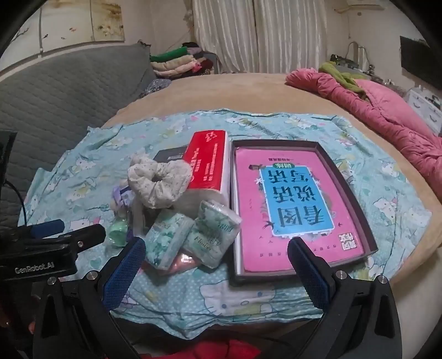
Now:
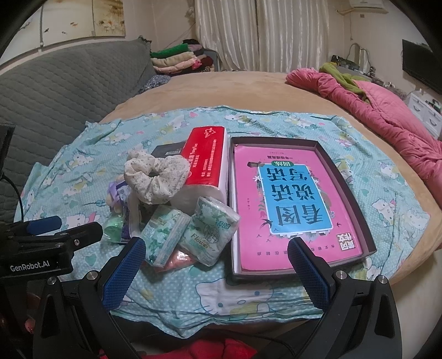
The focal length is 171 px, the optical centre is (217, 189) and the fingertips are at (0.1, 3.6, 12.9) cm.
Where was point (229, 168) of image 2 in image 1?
[231, 171]
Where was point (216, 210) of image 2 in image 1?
[218, 213]
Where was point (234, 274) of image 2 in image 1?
[237, 276]
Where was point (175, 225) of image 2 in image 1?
[178, 229]
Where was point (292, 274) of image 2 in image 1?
[294, 274]
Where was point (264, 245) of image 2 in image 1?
[267, 247]
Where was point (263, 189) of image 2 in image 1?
[265, 191]
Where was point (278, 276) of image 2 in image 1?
[280, 276]
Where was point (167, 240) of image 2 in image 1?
[171, 243]
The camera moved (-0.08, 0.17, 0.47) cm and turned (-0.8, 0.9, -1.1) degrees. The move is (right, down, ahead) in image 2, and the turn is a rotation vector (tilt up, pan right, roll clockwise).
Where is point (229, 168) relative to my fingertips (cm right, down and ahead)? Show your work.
In image 1: (231, 171)
Lens distortion: small
Without the rotation = (231, 171) rotated by (0.8, -0.9, 1.1) degrees = (229, 169)
Parallax in y = 169 - 168 = 1 px, too small to triangulate
Estimated depth ≈ 31.4 cm
Right of the camera = (x - centre x) · depth / focal length = (229 - 217) · 31.4 / 171 = 2.2 cm
Down from the camera = (y - centre y) · depth / focal length = (168 - 189) · 31.4 / 171 = -3.9 cm
Offset = (right, down, depth) - fingertips = (2.2, -3.9, 31.4) - (0.1, 3.6, 12.9) = (2.1, -7.5, 18.5) cm
If I closed now, would that point be between the fingertips? no
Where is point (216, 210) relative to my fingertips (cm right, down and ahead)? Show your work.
In image 1: (218, 213)
Lens distortion: small
Without the rotation = (218, 213) rotated by (0.8, -0.9, 1.1) degrees = (215, 211)
Parallax in x = 215 - 216 = -1 px, too small to triangulate
Estimated depth ≈ 19.3 cm
Right of the camera = (x - centre x) · depth / focal length = (216 - 217) · 19.3 / 171 = -0.1 cm
Down from the camera = (y - centre y) · depth / focal length = (210 - 189) · 19.3 / 171 = 2.4 cm
Offset = (right, down, depth) - fingertips = (-0.1, 2.4, 19.3) - (0.1, 3.6, 12.9) = (-0.2, -1.2, 6.4) cm
If I closed now, would that point be between the fingertips? no
